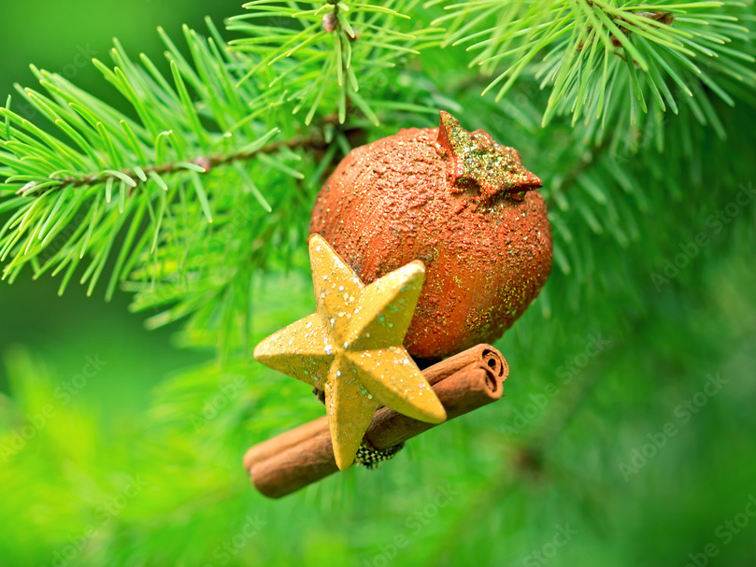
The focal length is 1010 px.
gripper opening for the brown textured sphere: 2.5 in
distance from camera to the rolled cinnamon bark seen at [432, 377]: 10.6 in
est. length of the rolled cinnamon bark seen at [432, 377]: 2.9 in
